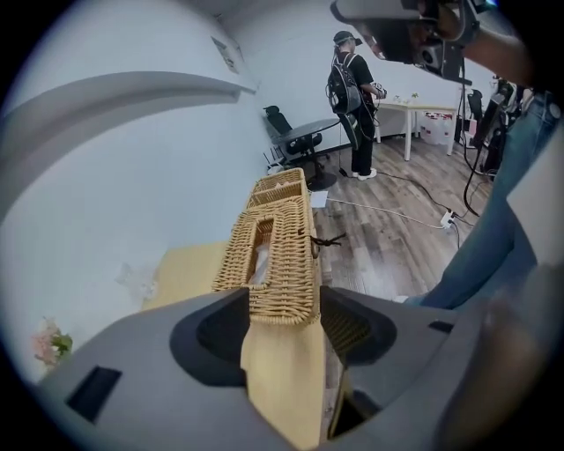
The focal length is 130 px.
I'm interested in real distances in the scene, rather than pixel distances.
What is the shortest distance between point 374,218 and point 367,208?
14.9 cm

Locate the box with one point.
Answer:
(271, 250)

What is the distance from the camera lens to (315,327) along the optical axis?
0.532 feet

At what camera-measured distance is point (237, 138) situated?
117.8 centimetres

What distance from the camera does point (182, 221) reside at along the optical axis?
1.839ft

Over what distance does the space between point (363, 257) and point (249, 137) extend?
5.736 ft

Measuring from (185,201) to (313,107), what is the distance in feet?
8.005

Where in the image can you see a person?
(362, 72)

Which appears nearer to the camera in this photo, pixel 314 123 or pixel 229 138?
pixel 229 138

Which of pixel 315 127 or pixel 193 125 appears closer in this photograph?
pixel 193 125

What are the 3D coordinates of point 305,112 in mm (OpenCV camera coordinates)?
(371, -1923, 1861)

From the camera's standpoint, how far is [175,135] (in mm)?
547

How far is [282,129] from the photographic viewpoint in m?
1.809

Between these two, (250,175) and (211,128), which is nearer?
(211,128)

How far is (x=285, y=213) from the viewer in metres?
0.219

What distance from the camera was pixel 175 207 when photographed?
534 mm

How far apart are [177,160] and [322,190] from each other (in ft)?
4.732

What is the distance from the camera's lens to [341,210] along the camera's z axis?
1237mm

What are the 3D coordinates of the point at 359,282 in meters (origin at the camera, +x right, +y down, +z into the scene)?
(0.497, 0.384, 0.765)
